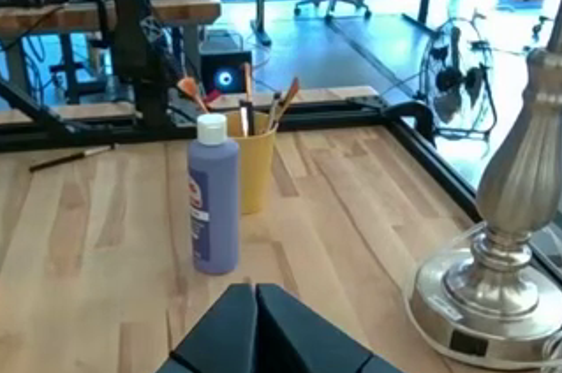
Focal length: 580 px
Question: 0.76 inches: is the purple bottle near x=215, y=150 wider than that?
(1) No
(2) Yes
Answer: (2) Yes

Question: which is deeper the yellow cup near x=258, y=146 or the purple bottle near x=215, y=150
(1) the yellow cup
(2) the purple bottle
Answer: (1) the yellow cup

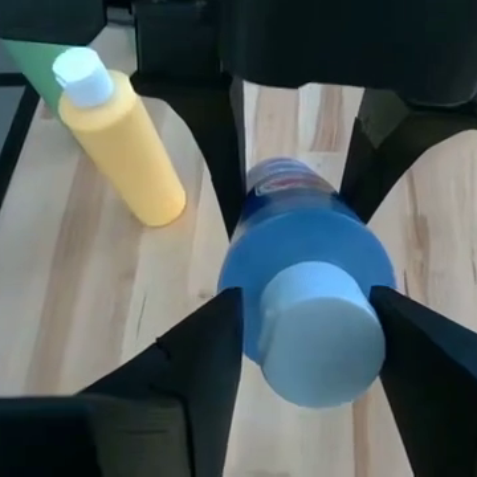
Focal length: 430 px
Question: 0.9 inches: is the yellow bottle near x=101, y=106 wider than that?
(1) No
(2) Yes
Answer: (2) Yes

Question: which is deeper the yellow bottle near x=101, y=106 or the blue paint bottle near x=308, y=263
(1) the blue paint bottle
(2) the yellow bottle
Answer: (2) the yellow bottle

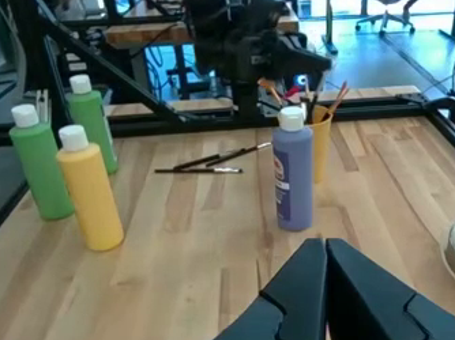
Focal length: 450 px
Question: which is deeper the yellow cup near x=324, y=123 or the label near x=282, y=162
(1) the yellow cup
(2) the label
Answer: (1) the yellow cup

